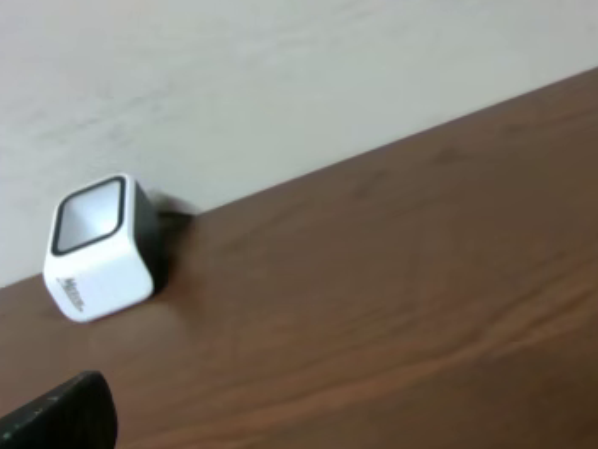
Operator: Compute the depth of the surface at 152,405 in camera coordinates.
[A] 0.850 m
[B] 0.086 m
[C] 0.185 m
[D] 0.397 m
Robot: [D]
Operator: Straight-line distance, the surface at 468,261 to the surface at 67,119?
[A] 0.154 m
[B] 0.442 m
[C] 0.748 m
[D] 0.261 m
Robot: [B]
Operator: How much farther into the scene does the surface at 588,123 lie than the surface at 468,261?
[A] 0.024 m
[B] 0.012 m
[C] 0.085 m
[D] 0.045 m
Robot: [C]
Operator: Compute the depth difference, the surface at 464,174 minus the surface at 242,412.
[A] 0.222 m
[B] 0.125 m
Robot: [B]
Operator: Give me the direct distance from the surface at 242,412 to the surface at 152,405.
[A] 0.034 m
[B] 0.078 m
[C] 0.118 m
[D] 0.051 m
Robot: [B]
